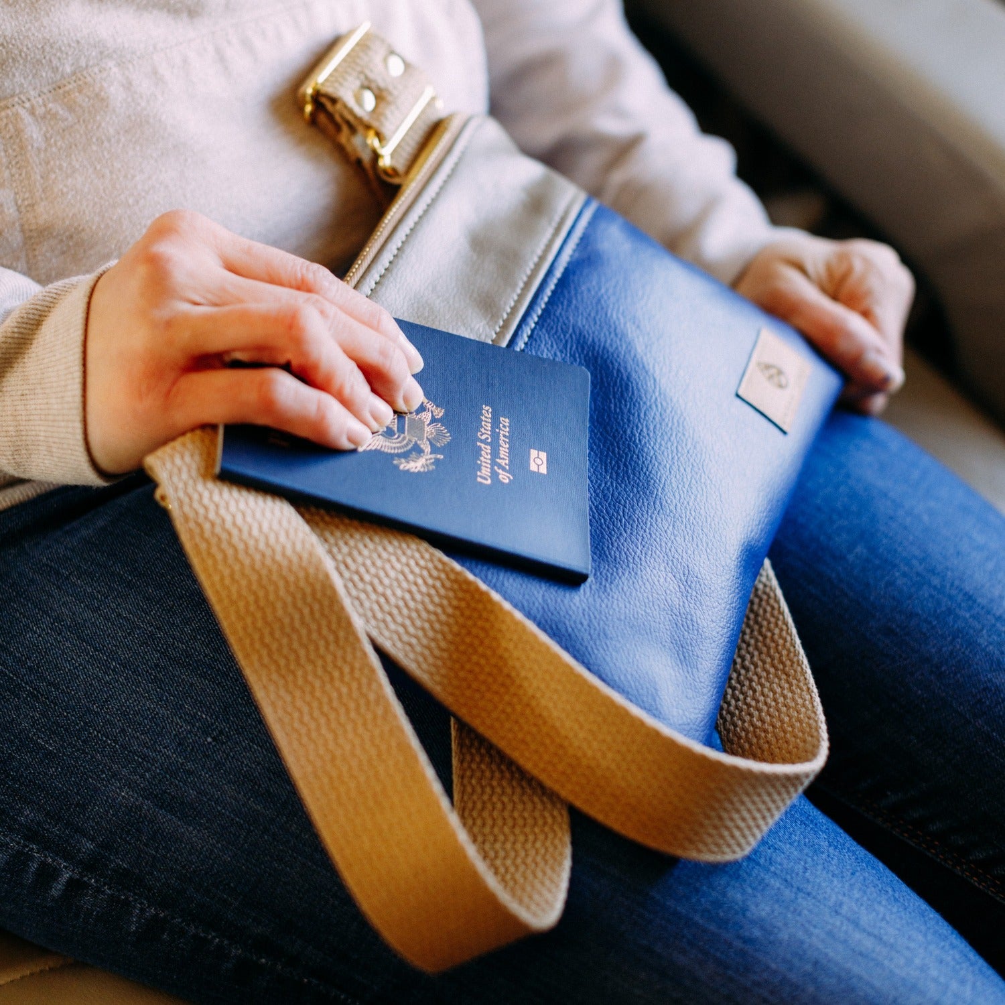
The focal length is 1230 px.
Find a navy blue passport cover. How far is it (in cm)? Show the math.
Position in the image: (457, 457)
Endpoints: (222, 457), (584, 460)
Size in the image = sqrt((584 - 222)^2 + (460 - 457)^2) = 362 px
Physical size: about 11.6 cm
Distance = focal length * physical size / size in the image = 1230 * 11.6 / 362 = 39.4 cm
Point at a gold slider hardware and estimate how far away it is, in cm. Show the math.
Position in the image: (327, 70)
Endpoints: (303, 116), (365, 21)
Size in the image = sqrt((365 - 303)^2 + (116 - 21)^2) = 113 px
Physical size: about 4.3 cm
Distance = focal length * physical size / size in the image = 1230 * 4.3 / 113 = 46.8 cm
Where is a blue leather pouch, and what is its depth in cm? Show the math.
Position in the image: (663, 465)
Endpoints: (651, 240), (671, 727)
Size in the image = sqrt((671 - 651)^2 + (727 - 240)^2) = 487 px
Physical size: about 17.8 cm
Distance = focal length * physical size / size in the image = 1230 * 17.8 / 487 = 45.0 cm
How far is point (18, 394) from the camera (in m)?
0.406
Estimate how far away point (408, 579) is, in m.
0.374
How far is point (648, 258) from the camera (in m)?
0.501
